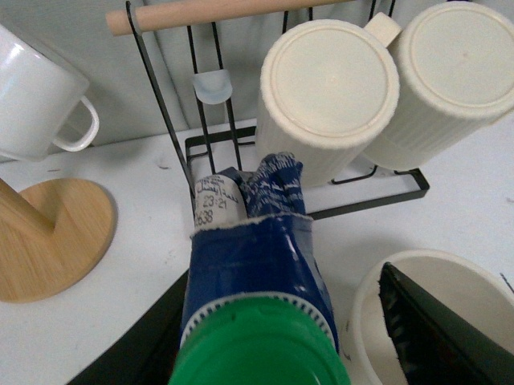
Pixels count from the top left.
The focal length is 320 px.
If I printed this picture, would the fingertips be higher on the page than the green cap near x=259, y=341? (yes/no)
Yes
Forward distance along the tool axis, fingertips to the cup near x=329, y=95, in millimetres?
93 millimetres
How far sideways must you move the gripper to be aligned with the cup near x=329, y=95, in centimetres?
Right 2.9 centimetres
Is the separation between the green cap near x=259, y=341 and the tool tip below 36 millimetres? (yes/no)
No
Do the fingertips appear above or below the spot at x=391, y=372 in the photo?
Above
